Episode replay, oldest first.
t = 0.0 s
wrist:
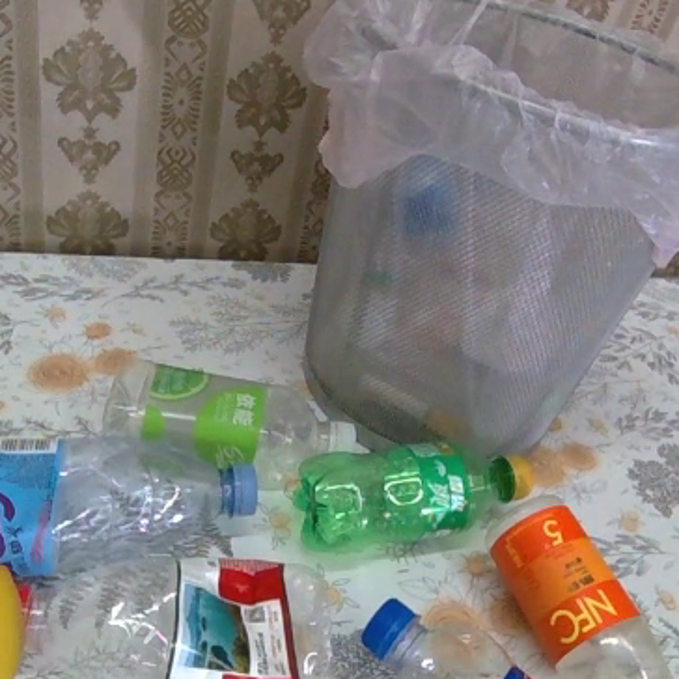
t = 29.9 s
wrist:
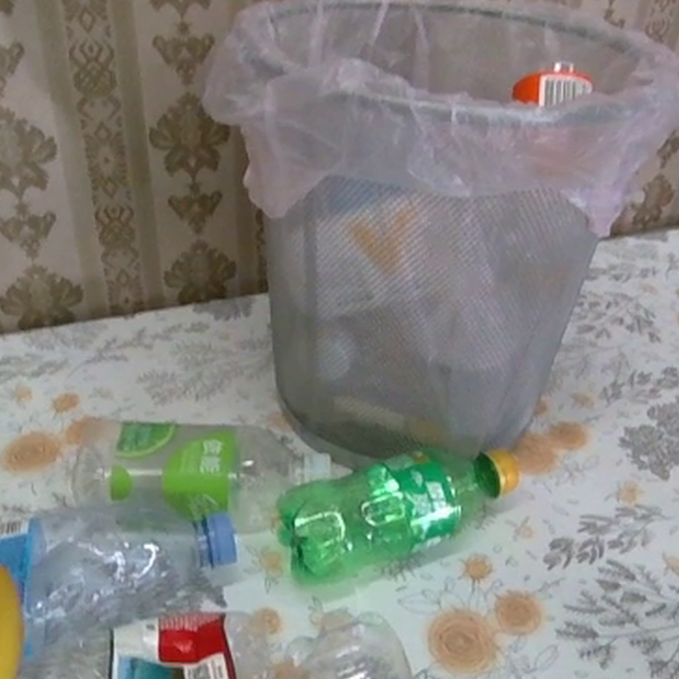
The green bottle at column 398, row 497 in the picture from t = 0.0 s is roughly 0.06 m across.
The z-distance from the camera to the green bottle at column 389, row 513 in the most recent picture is 0.44 m.
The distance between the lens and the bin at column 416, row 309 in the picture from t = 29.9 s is 0.43 m.
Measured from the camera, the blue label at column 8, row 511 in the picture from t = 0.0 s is 0.37 m away.
